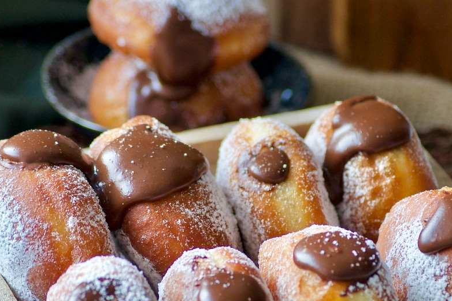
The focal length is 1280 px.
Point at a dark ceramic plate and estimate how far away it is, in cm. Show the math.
Pixel: (89, 54)
Endpoints: (41, 75), (310, 83)
Apparent size = sqrt((310 - 41)**2 + (83 - 75)**2) = 269 px
Physical size ~ 18.0 cm
Distance = focal length * physical size / apparent size = 1280 * 18.0 / 269 = 85.7 cm
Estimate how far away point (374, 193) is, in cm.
58.7
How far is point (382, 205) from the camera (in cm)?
58.7
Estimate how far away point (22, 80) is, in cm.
90.9
